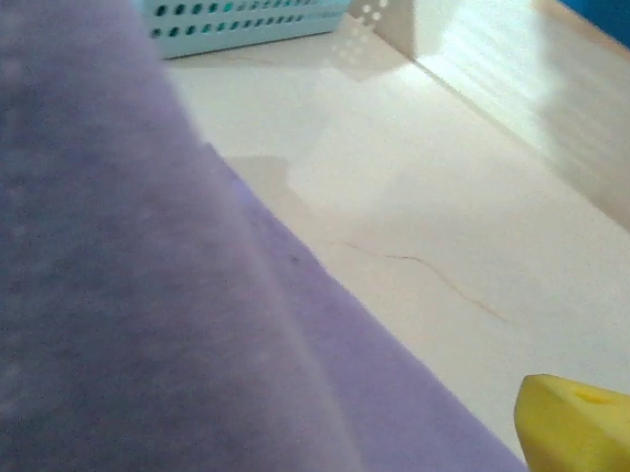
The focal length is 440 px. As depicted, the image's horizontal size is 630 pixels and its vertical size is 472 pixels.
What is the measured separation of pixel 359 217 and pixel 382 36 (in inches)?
13.49

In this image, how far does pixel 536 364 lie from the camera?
26.2 cm

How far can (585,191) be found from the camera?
0.481 meters

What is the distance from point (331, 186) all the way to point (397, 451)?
0.536 feet

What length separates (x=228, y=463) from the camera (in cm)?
14.8

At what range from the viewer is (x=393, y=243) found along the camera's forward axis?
0.278m

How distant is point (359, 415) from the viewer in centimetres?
18.8

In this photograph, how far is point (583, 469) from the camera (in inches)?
2.85

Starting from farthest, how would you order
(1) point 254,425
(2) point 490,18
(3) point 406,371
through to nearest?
(2) point 490,18 → (3) point 406,371 → (1) point 254,425

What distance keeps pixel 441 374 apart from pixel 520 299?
109 mm

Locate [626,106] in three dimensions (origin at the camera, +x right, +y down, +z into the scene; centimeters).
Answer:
(31.1, -13.0, 43.2)

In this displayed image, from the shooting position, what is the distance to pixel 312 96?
35.6 cm

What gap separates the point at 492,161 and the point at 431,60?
160 mm

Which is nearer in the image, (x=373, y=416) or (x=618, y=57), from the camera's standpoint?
(x=373, y=416)

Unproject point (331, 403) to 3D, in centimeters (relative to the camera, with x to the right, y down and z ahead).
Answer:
(0.7, 7.2, 18.7)

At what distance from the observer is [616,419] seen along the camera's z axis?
7.1 centimetres

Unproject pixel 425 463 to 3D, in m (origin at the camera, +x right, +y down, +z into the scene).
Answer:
(0.048, 0.099, 0.187)

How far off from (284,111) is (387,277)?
0.490ft

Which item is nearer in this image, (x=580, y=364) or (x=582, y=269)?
(x=580, y=364)

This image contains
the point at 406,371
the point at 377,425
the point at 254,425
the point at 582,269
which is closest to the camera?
the point at 254,425

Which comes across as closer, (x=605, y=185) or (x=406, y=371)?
(x=406, y=371)

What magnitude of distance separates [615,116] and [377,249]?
0.344 metres

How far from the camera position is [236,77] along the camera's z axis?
0.324 metres
